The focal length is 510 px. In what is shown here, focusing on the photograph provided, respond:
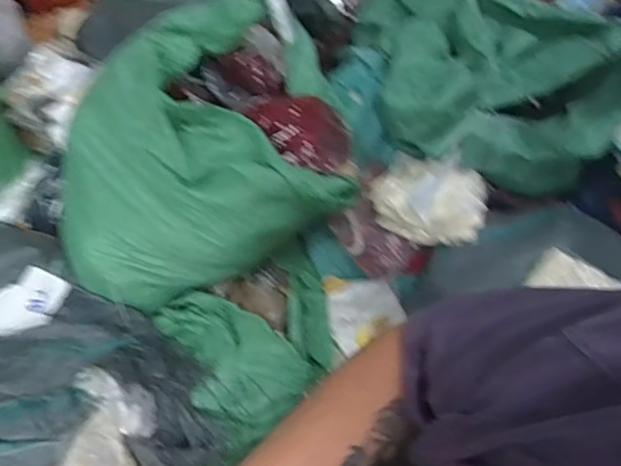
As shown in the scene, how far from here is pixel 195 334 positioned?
1266 millimetres

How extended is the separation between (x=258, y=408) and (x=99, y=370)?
382 millimetres

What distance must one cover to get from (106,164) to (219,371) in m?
0.558

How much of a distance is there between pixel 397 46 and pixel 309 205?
1.957 feet

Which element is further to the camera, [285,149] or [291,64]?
[291,64]

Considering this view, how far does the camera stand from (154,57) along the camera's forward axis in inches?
40.86

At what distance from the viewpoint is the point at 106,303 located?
120.6cm

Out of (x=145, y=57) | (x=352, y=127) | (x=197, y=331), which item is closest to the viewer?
(x=145, y=57)

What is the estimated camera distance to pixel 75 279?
126.7cm

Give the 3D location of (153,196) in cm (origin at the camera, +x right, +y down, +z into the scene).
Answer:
(-35.7, -8.3, 115.7)

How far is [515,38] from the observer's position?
1.323 metres

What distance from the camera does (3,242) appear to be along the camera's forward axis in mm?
1380

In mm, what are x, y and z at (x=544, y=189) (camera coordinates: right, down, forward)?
(677, -127, 1448)

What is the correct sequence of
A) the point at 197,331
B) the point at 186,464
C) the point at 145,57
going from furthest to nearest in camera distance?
the point at 197,331 → the point at 186,464 → the point at 145,57

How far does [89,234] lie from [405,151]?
83.1 cm

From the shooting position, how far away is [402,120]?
1247 mm

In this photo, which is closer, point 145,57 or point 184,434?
point 145,57

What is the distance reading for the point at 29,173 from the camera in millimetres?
1697

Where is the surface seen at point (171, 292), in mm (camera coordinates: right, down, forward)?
(-337, 143, 1241)

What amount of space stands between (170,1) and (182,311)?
34.92 inches

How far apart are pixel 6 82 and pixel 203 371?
1.151 meters

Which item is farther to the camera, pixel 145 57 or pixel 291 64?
pixel 291 64

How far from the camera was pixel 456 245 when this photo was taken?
1317mm
